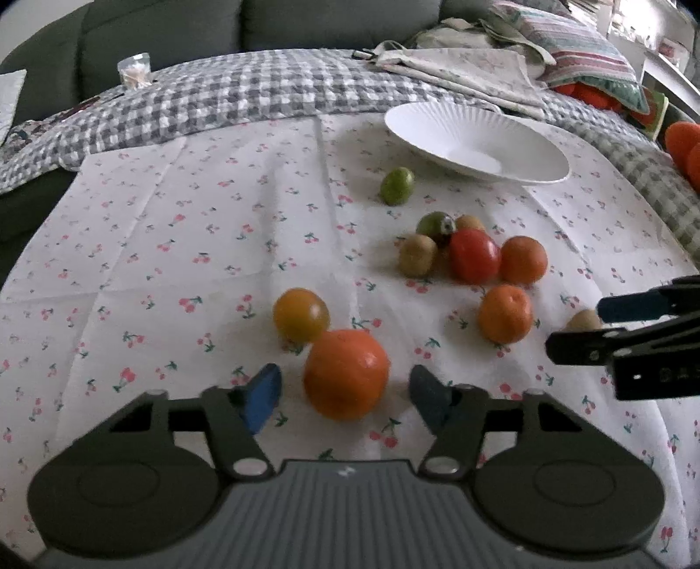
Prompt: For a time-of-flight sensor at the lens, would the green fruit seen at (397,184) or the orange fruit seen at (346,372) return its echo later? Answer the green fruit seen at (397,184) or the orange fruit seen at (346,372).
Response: the green fruit

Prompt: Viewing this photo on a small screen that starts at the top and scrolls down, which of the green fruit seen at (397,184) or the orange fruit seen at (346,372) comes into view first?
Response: the green fruit

